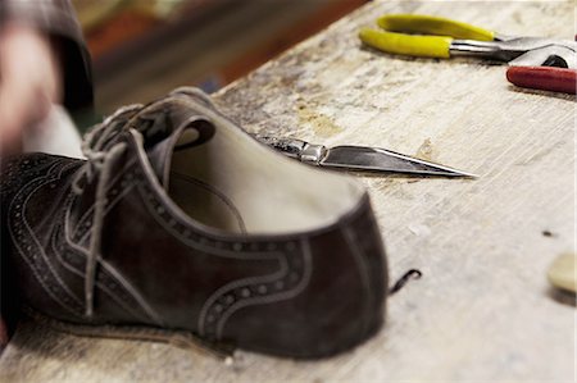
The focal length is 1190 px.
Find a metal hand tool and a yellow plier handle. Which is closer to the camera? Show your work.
Metal hand tool: at (357, 159), depth ≈ 72.6 cm
Yellow plier handle: at (419, 35), depth ≈ 88.4 cm
Comparison: 72.6 < 88.4
Closer: metal hand tool
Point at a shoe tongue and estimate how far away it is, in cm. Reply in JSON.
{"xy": [177, 142], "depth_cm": 65.7}
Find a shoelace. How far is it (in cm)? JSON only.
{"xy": [103, 167], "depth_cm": 61.6}
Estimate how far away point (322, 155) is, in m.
0.734
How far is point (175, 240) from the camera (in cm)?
59.4
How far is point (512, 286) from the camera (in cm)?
61.5
